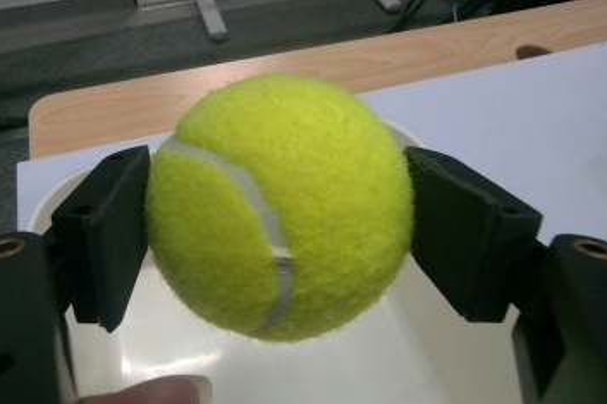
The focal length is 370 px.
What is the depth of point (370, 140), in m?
0.069
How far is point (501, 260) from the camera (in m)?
0.074
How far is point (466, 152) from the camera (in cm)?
31.9
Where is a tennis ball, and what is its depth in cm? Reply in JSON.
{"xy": [279, 203], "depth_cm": 6.2}
